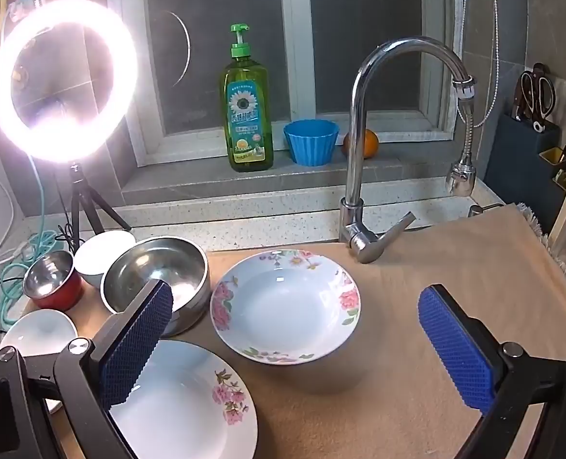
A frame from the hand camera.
measured depth of the spot at pixel <510, 52> (mm):
415
Euclidean the spot at pixel <510, 52>–the spot at pixel <467, 7> (mm):
186
farther from camera (the spot at pixel <278, 130> vs the spot at pixel <449, 343>):
spot at pixel <278, 130>
